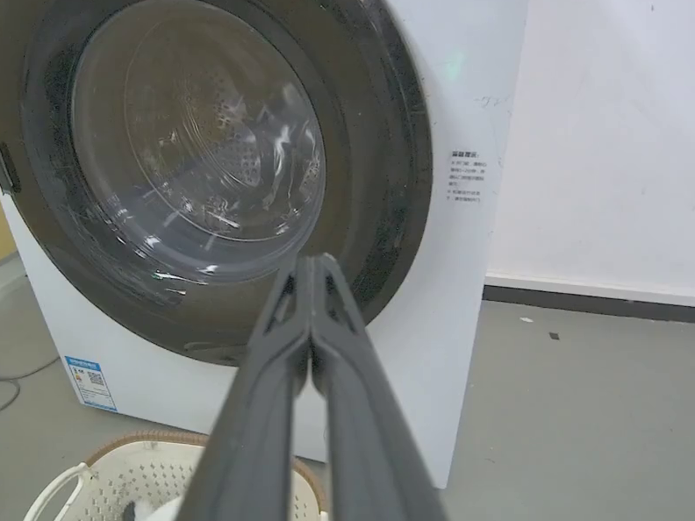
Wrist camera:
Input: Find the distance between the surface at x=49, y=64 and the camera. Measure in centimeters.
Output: 39.9 cm
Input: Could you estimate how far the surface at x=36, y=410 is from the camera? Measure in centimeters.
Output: 73.8 cm
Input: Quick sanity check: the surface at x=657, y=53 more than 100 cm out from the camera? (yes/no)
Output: No
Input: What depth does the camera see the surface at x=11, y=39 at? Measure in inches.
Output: 14.9 in
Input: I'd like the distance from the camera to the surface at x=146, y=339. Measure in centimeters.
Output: 54.1 cm
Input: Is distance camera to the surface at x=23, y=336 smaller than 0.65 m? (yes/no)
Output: No
